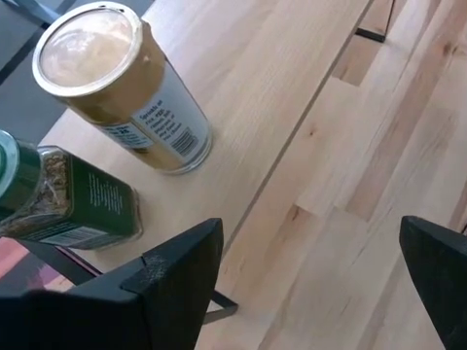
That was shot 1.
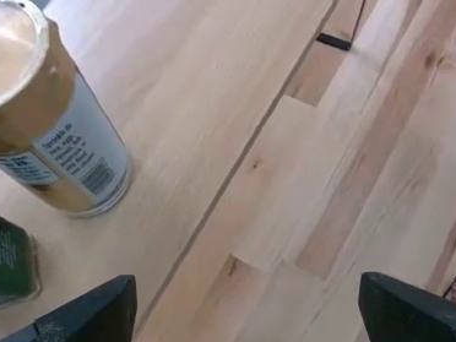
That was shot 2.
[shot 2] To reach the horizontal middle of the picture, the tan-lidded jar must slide right.
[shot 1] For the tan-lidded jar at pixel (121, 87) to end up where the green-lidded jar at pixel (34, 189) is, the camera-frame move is 0.04m left, 0.05m down and 0.00m back.
